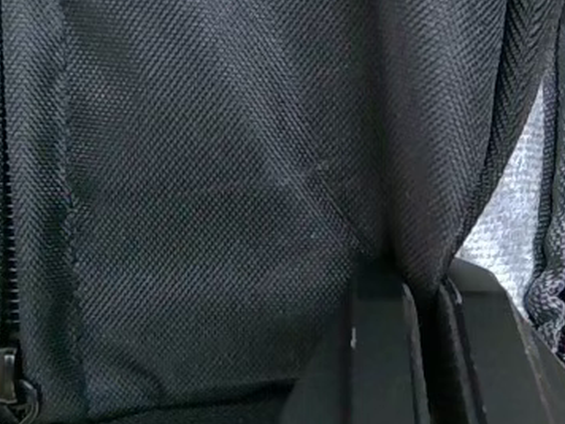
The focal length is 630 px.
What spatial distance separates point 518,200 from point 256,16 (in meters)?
0.050

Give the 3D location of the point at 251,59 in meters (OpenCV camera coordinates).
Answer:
(-0.004, -0.023, 0.095)

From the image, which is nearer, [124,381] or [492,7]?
[492,7]

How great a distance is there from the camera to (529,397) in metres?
0.062

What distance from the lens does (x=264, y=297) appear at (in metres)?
0.099

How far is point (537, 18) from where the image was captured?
0.249ft

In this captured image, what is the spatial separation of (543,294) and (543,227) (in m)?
0.011

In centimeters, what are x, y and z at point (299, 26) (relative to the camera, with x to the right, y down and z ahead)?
(0.3, -2.8, 9.4)

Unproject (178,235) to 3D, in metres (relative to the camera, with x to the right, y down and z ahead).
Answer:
(-0.016, 0.004, 0.100)

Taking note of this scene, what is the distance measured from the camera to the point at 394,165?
0.083 m

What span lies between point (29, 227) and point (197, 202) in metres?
0.027

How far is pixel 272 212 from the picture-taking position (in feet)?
0.320

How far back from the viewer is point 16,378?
10.5cm

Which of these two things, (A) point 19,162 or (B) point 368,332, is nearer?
(B) point 368,332

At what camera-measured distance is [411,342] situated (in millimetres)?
69

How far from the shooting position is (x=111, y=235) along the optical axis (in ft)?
0.333

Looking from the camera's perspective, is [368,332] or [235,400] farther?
[235,400]

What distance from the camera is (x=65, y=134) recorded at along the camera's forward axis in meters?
0.101

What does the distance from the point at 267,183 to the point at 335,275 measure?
1.8 centimetres

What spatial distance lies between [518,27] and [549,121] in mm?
23

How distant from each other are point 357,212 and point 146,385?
4.5 cm
